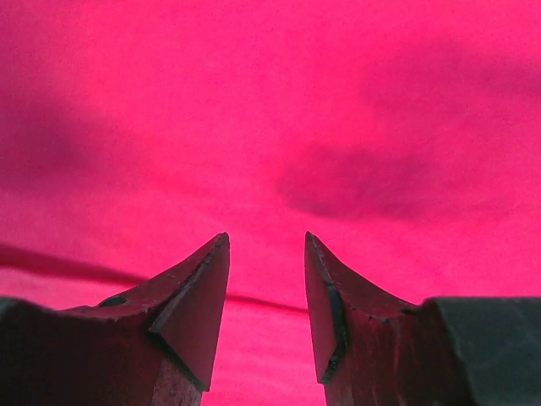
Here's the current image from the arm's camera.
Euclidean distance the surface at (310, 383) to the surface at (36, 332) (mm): 243
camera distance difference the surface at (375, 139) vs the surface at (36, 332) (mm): 137
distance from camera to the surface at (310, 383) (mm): 243
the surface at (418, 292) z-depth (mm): 209
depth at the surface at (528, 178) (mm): 177
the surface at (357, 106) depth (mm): 169
